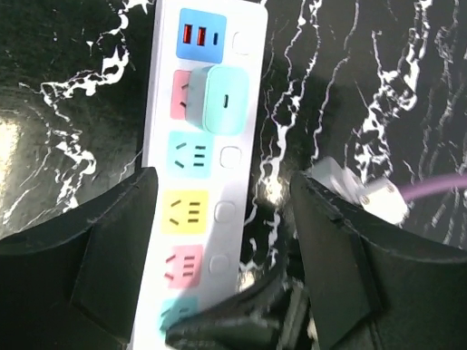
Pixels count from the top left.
lateral move to align with the blue outlet @ (202, 28)	left 1.7 centimeters
the yellow outlet @ (184, 205) side relative to gripper (left/right)	left
forward gap from the gripper tips along the gripper's axis to the blue outlet @ (202, 28)	13.3 centimeters
the socket @ (184, 261) left or right of hand	left
the teal-green plug @ (218, 89) offset from gripper (L/R)	left 0.4 centimeters
